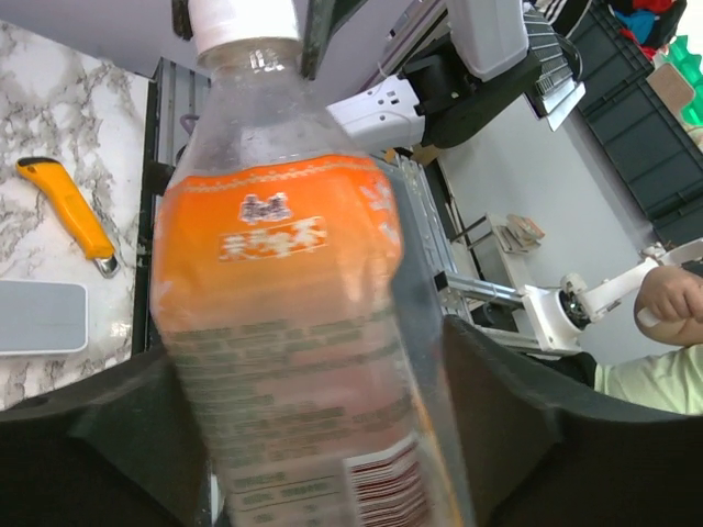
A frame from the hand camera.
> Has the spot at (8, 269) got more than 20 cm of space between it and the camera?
yes
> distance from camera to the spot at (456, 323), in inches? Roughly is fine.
about 5 in
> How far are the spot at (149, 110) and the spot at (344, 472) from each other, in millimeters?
about 629 mm
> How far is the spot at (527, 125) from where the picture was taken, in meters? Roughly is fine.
about 2.44 m
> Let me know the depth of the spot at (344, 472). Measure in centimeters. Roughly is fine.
about 10 cm
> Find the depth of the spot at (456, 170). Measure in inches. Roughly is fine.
about 108 in
